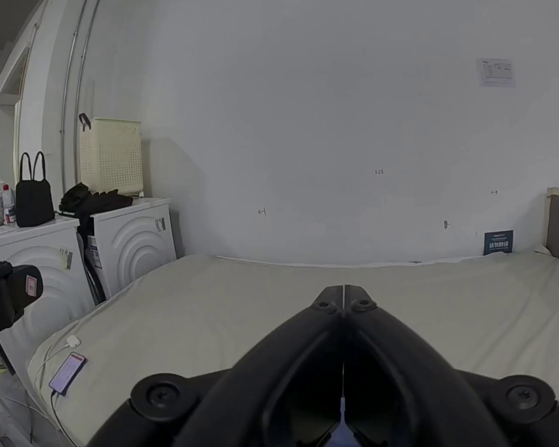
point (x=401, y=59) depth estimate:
103.1 cm.
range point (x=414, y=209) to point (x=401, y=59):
78.4 cm.
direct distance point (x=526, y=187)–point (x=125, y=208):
211.1 cm.
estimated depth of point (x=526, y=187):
92.7 cm.
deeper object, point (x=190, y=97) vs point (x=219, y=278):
Point (x=190, y=97).
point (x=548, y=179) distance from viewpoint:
85.9 cm.
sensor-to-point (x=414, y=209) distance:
118.6 cm.
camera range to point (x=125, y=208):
127.4 cm.
